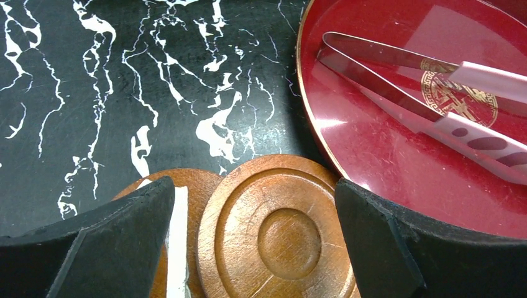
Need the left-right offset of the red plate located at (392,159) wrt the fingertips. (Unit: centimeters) Right 10.4 centimeters.
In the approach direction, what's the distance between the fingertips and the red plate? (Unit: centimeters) Roughly 4.3 centimeters.
